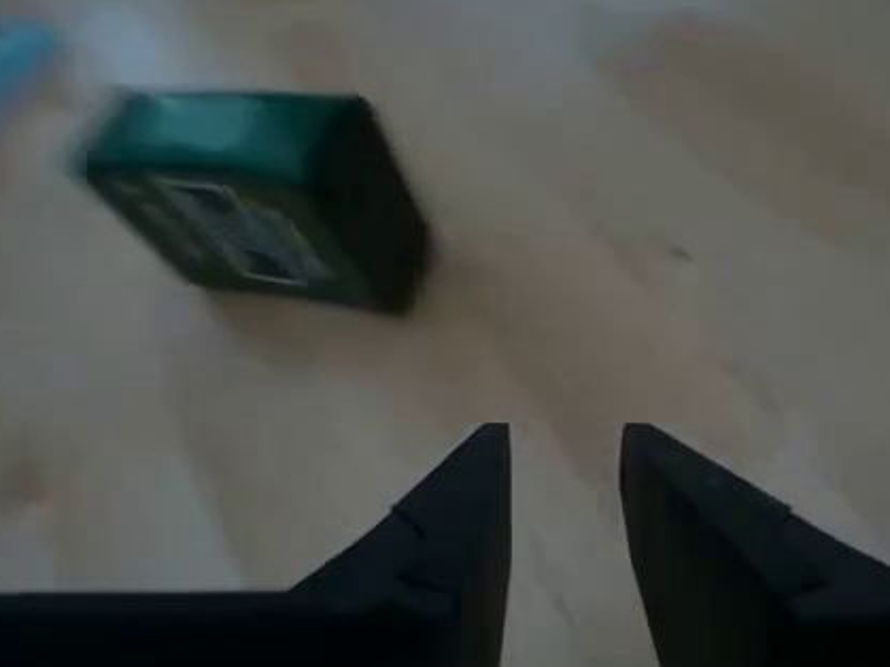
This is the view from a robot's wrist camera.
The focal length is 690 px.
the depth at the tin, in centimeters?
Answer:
17.0
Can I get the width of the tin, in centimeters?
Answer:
8.9
